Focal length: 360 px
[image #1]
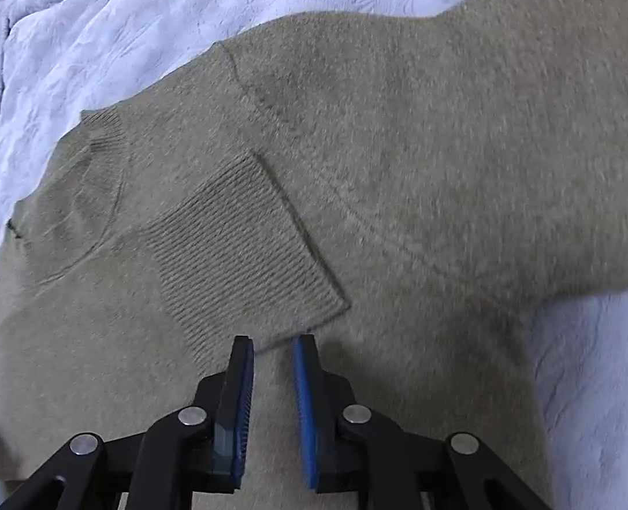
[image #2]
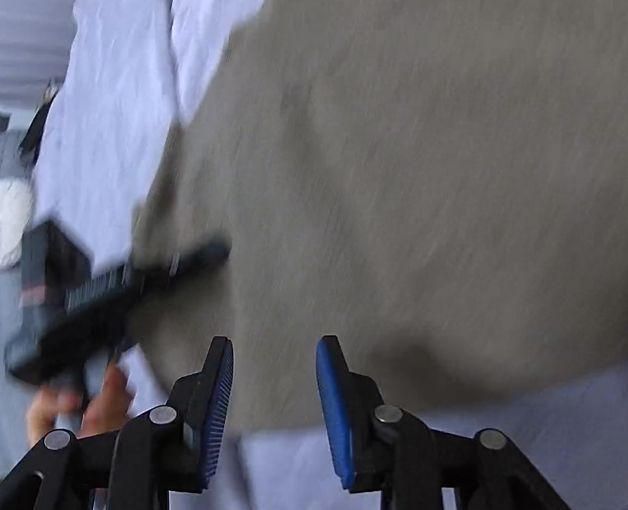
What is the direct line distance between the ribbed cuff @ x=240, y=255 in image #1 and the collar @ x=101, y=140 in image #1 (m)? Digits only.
0.117
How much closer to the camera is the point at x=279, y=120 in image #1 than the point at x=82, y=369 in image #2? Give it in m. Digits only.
0.026
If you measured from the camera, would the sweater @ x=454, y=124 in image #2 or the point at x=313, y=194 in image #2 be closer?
sweater @ x=454, y=124 in image #2
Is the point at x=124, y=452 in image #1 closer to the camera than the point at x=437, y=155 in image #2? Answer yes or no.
yes
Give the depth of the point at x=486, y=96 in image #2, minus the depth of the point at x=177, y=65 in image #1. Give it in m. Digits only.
-0.031
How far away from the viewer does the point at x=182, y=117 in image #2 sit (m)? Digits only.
0.324
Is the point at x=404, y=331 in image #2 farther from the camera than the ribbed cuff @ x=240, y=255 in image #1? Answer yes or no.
yes
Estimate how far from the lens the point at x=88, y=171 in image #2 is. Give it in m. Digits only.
0.514
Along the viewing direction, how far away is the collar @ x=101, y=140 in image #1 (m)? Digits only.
0.167
